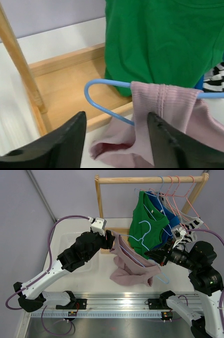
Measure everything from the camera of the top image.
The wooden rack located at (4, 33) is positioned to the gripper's left.
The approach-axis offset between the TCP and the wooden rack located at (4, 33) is 14.8 centimeters.
